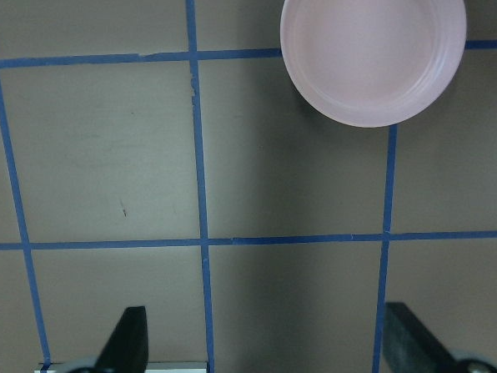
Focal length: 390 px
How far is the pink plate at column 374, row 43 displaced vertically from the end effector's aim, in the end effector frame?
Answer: You need 17.7 centimeters up.
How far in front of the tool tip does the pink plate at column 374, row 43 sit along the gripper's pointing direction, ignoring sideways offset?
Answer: Roughly 30.3 centimeters.
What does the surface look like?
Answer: It is a grey surface divided into a grid by blue lines.
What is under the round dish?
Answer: the grey surface with blue lines
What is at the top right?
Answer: a pale pink plate
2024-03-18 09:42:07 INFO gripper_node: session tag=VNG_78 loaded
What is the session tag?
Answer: VNG_78
